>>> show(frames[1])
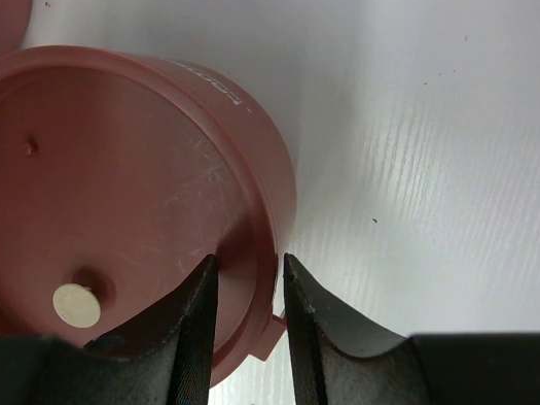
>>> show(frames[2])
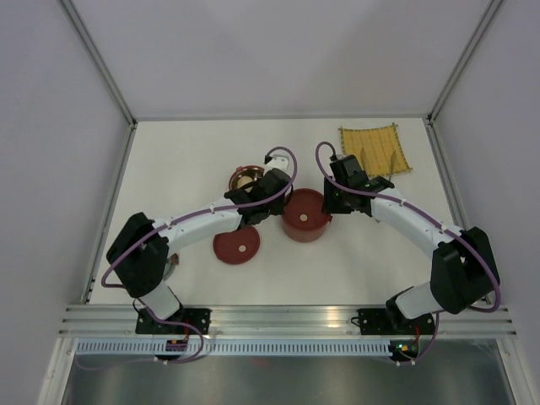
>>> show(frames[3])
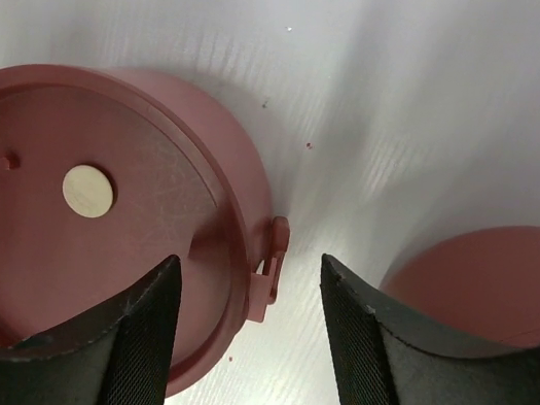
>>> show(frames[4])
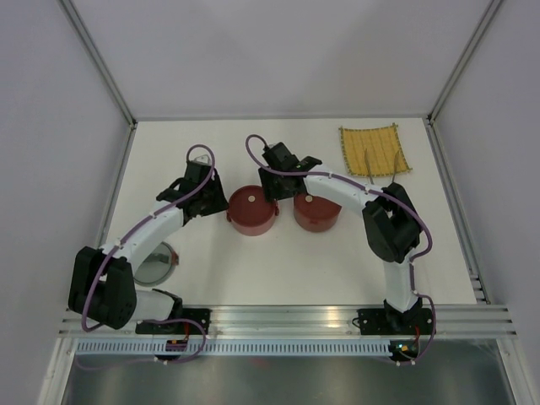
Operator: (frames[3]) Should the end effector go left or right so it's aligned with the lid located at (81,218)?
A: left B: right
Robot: A
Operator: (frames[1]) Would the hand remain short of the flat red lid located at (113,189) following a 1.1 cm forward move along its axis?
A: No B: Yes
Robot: B
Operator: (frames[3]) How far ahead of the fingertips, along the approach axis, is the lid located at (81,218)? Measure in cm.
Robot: 2.1 cm
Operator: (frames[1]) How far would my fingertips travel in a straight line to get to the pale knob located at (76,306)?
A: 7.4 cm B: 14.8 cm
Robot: A
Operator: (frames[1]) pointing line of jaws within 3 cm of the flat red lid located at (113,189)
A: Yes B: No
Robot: B
